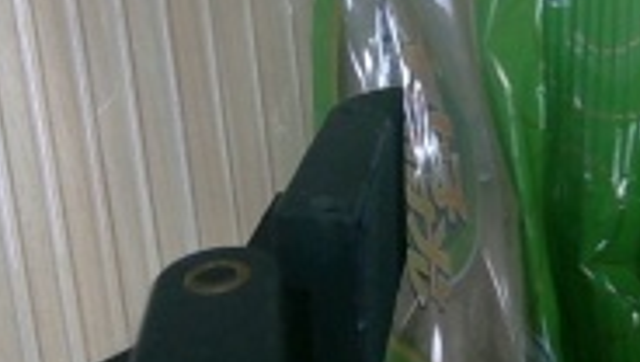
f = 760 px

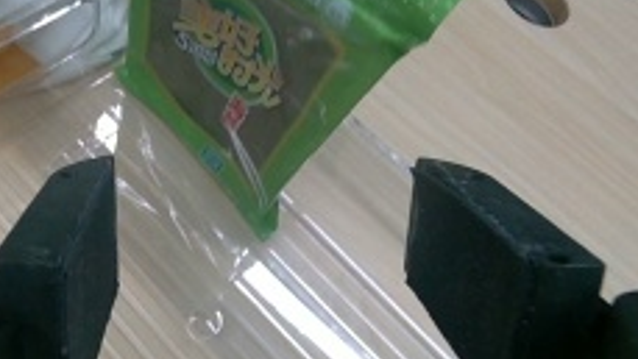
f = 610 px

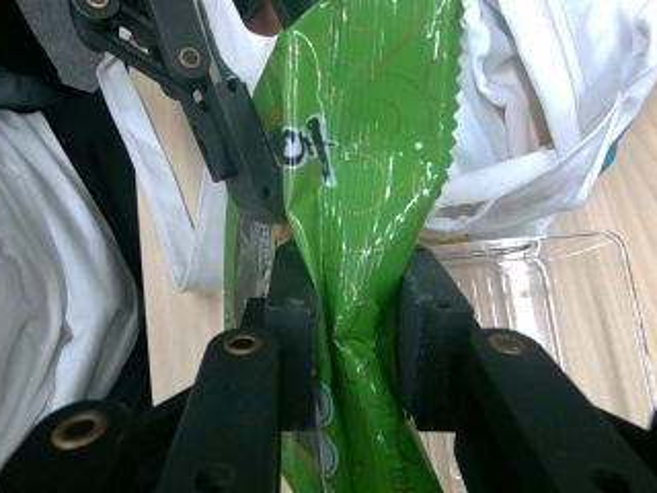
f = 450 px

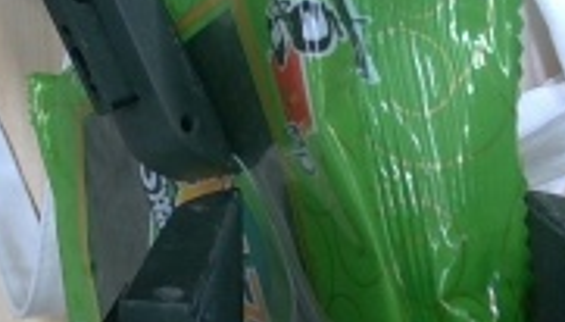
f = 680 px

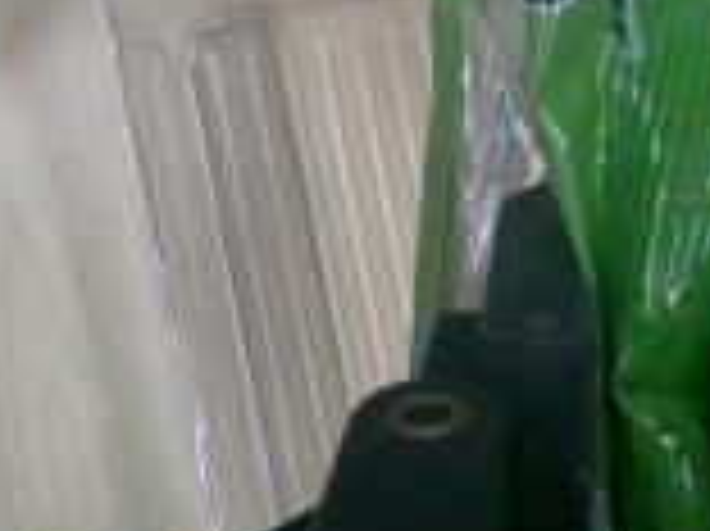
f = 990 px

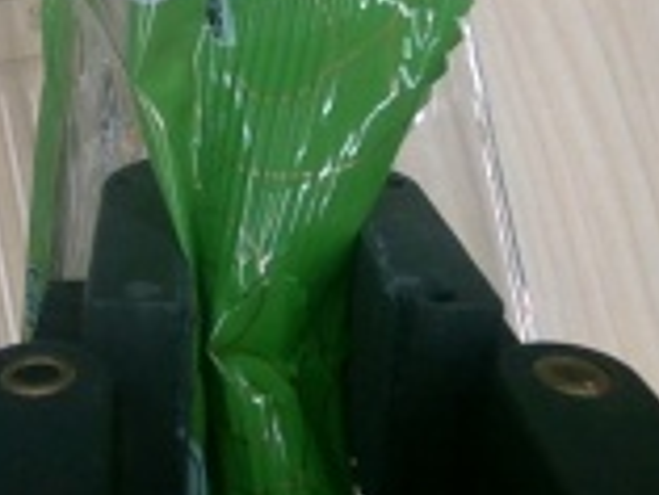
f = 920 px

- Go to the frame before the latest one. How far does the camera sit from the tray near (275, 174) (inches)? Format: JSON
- {"value_in": 11.9}
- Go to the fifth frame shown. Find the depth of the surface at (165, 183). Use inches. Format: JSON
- {"value_in": 12.0}
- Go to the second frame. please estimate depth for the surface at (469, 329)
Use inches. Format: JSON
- {"value_in": 3.5}
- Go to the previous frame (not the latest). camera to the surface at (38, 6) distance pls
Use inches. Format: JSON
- {"value_in": 12.0}
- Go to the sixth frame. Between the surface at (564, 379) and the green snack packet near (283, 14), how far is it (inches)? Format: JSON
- {"value_in": 1.5}
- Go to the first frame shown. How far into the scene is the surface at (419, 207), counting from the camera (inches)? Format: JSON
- {"value_in": 4.1}
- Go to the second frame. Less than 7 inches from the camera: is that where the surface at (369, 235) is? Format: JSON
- {"value": false}
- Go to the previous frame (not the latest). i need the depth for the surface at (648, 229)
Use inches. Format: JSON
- {"value_in": 3.2}
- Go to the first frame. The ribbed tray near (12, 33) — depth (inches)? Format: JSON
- {"value_in": 7.8}
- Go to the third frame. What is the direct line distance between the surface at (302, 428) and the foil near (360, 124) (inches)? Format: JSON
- {"value_in": 2.2}
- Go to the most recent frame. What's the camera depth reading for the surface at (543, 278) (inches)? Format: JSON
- {"value_in": 14.0}
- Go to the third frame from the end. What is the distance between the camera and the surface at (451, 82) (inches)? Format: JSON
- {"value_in": 3.9}
